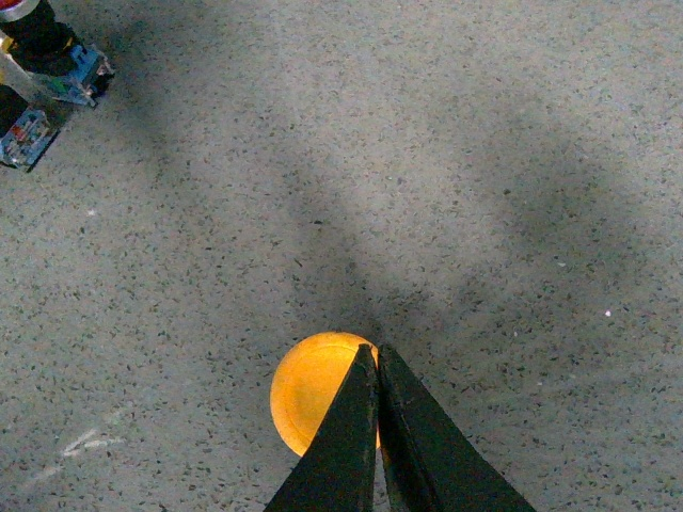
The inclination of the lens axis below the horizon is 67°.
